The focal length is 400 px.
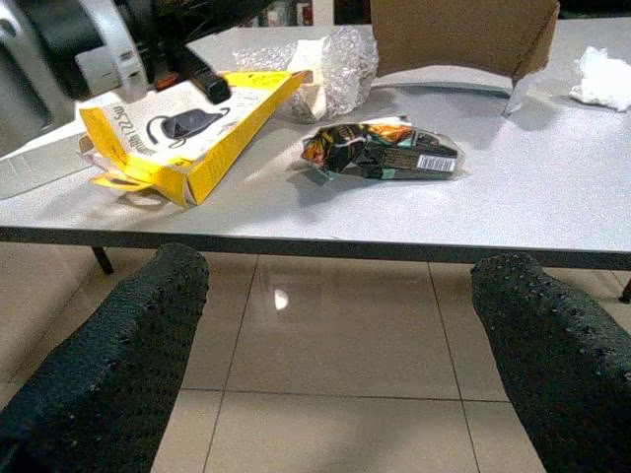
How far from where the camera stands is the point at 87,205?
0.292 m

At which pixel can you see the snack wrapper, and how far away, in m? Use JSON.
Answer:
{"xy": [385, 151], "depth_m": 0.283}

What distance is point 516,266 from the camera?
0.287 feet

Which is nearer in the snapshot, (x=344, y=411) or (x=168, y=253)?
(x=168, y=253)

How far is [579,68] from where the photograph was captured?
39.8 centimetres

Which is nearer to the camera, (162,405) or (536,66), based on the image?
(162,405)

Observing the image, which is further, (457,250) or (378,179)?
(378,179)

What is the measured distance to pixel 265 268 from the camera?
45.69 inches

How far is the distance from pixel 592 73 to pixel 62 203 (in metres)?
0.491

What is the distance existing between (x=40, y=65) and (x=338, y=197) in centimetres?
18.6

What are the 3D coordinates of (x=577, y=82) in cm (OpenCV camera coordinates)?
(30.0, -17.3, 45.3)

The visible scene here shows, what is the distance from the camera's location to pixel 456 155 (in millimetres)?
291

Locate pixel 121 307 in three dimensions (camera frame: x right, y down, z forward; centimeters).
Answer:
(-3.4, 1.3, 7.0)

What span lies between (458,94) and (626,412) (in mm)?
436

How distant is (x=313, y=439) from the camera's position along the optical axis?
793 millimetres

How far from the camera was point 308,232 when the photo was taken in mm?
258

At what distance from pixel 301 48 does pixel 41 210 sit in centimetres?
27.4

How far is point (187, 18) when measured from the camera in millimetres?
189
